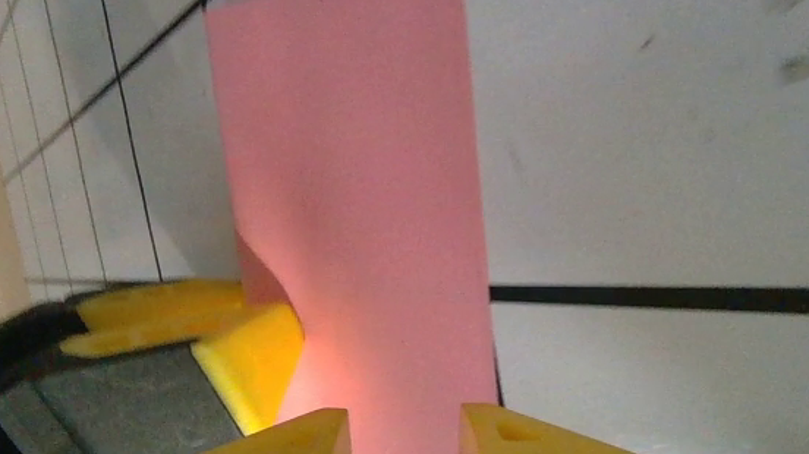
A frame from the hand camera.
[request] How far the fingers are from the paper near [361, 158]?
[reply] 7.5 centimeters from the fingertips.
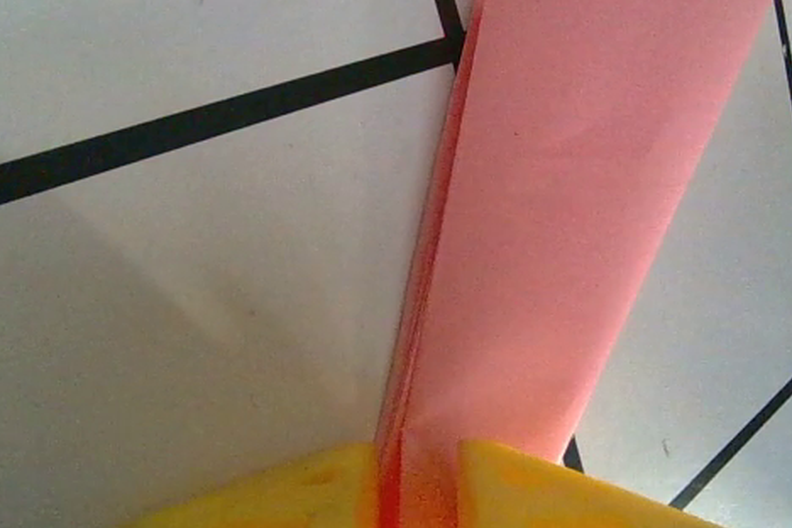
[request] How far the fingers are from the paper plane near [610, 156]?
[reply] 5.9 centimeters from the fingertips.
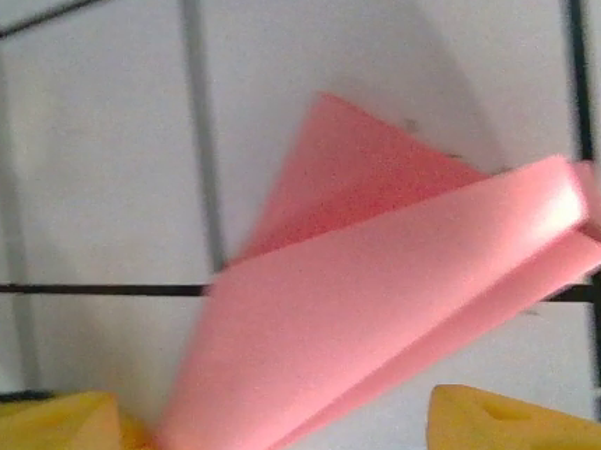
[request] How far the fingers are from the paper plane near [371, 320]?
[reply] 5.4 centimeters from the fingertips.
